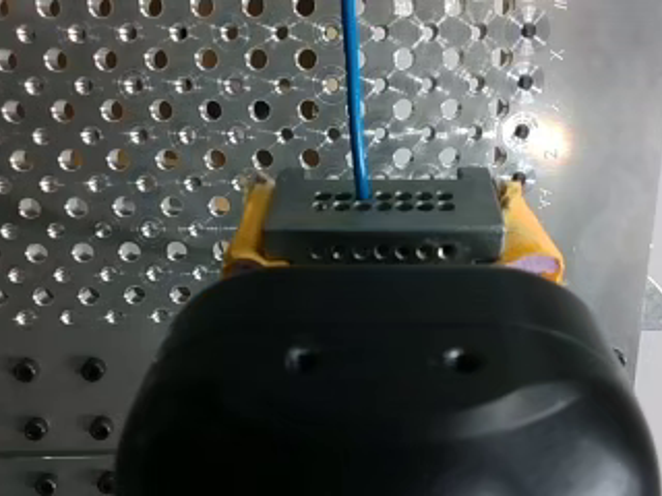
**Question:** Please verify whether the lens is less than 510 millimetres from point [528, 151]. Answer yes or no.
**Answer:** Yes

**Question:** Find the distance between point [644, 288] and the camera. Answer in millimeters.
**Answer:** 279

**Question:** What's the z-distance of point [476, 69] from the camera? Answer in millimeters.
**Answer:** 254

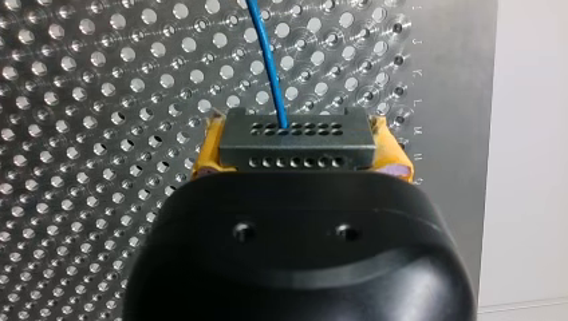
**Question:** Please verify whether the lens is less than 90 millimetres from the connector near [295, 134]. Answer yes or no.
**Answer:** No

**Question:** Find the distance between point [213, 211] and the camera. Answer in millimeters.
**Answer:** 70

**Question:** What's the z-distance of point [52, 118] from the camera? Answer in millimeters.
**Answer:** 278

